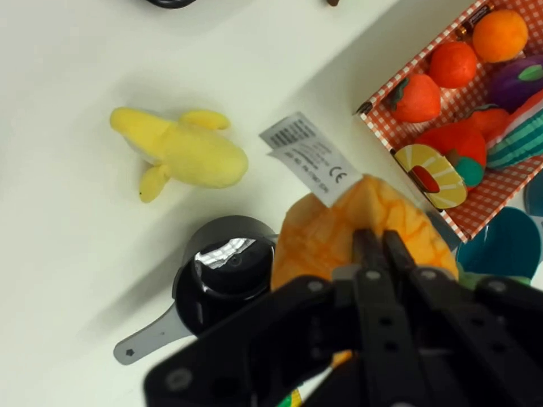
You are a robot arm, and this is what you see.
Tell me how far into the scene the label near (x=313, y=158) sits, measured from the camera. [metres] Roughly is fine.
0.17
Please estimate how far the label near (x=313, y=158) lies from the surface at (x=439, y=136). [metres] Roughly is fine.
0.30
Tell me how far into the scene the surface at (x=479, y=96) sits, measured from the camera. [metres] Roughly is fine.
0.50
What's the straight distance from the surface at (x=29, y=243) over to the surface at (x=340, y=70) in metres? Roughly is fine.
0.36
Judging from the image, how far is the surface at (x=211, y=131) from the surface at (x=227, y=230) in metres? Roughly is fine.
0.09
